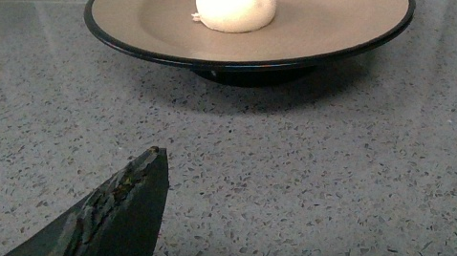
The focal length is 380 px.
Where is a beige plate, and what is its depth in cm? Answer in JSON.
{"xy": [341, 7], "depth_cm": 30.9}
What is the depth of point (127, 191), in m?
0.080
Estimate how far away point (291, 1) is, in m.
0.328
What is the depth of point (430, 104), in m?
0.235
